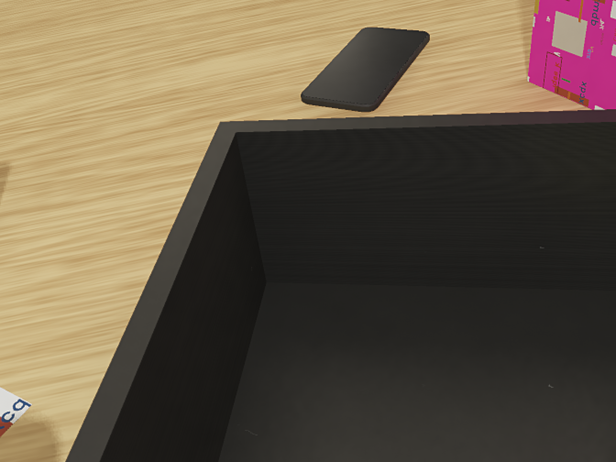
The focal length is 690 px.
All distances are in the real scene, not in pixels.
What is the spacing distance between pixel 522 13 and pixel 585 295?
424mm

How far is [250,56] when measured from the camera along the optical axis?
74.2cm

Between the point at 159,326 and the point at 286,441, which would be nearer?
the point at 159,326

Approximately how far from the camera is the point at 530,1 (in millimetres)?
764

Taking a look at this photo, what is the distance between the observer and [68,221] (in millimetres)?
544

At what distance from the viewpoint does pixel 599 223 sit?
39.1 cm

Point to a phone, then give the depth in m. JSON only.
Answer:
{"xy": [366, 69], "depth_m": 0.668}

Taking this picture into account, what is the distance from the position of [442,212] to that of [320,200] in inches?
2.78

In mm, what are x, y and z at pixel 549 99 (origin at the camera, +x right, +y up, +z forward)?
(207, 113, 602)

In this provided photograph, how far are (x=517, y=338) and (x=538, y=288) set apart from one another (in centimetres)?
4.4

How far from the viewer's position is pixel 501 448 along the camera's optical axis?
0.348m

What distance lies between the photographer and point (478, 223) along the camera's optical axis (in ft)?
1.322

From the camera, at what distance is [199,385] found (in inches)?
12.90

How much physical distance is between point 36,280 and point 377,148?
0.274 meters

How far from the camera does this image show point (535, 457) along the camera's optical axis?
342 mm

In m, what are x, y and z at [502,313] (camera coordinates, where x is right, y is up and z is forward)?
(0.116, -0.049, 0.416)

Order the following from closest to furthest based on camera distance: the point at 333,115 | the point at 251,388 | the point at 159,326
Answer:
1. the point at 159,326
2. the point at 251,388
3. the point at 333,115
